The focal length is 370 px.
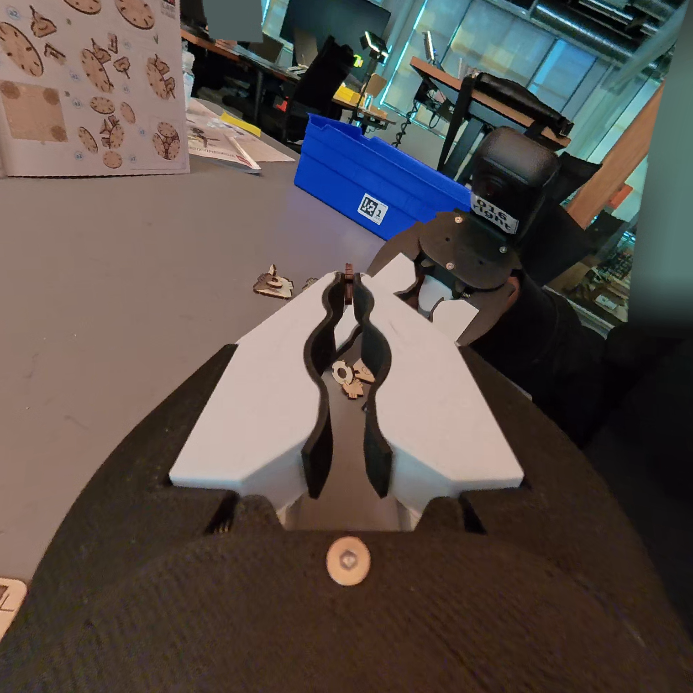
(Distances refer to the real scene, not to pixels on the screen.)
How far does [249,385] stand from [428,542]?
49 millimetres

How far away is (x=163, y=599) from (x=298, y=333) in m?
0.06

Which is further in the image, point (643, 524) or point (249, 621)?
point (643, 524)

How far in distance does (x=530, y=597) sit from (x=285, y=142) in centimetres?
263.1

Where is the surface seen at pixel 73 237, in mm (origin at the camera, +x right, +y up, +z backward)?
(-185, 76, -248)

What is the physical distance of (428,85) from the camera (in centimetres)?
163.8

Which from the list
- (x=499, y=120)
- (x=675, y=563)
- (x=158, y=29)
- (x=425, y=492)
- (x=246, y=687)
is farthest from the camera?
(x=499, y=120)

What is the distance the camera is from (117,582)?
56 mm

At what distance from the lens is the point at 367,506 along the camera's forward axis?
196mm

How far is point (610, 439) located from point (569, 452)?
285 mm

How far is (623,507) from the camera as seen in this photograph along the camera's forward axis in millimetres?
255

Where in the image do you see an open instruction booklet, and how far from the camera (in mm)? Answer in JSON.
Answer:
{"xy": [49, 52], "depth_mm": 259}

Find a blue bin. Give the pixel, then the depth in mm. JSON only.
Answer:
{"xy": [367, 180], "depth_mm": 499}

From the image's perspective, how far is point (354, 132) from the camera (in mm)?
632

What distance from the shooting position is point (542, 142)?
1.41 metres

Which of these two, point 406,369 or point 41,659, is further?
point 406,369

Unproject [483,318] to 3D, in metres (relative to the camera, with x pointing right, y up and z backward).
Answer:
(0.094, 0.021, -0.246)

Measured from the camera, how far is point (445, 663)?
0.149 feet

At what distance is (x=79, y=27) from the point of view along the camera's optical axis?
0.27 meters
